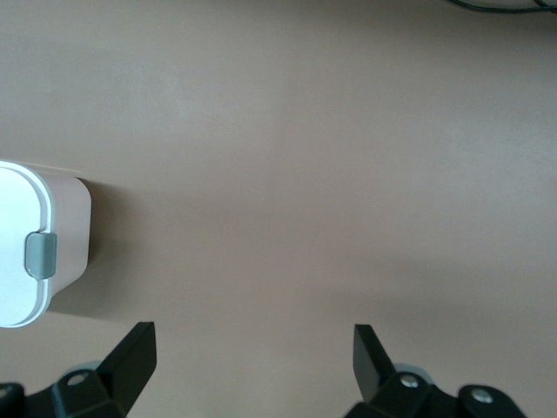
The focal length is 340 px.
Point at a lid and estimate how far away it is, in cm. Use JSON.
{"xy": [28, 243], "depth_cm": 45.4}
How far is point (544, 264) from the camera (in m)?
0.582
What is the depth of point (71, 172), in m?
0.599
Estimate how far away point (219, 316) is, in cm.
62.4
